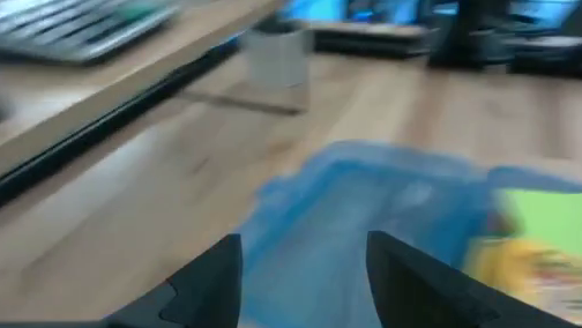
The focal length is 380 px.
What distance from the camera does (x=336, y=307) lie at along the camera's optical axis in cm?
25.3

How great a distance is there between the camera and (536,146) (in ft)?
1.384

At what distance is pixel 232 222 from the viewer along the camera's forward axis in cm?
33.2

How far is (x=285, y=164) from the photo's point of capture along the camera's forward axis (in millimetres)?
406

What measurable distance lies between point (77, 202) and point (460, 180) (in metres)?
0.378

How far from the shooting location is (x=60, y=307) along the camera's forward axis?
0.849 ft

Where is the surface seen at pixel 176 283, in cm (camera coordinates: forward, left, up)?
(7.0, 2.2, -2.3)

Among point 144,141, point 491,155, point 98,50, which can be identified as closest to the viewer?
point 98,50

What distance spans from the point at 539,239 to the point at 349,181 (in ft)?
0.540

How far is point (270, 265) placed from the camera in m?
0.288

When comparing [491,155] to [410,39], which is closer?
[491,155]

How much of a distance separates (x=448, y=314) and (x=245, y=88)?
53.9 centimetres

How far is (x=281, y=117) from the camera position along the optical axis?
49.5cm

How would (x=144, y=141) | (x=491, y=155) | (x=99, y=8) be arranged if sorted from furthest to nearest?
(x=144, y=141)
(x=491, y=155)
(x=99, y=8)

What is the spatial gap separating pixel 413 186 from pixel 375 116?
14.8 cm

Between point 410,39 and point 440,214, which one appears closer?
point 440,214

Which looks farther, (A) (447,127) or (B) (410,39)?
(B) (410,39)

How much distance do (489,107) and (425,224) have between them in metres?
0.257

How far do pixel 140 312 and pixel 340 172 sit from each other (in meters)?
0.339

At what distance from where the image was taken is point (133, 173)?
39.8cm

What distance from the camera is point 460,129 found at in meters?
0.455

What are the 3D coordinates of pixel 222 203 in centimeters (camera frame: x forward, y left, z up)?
(35.4, 6.6, -3.8)

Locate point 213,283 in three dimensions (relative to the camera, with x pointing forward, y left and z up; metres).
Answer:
(0.071, 0.015, -0.023)
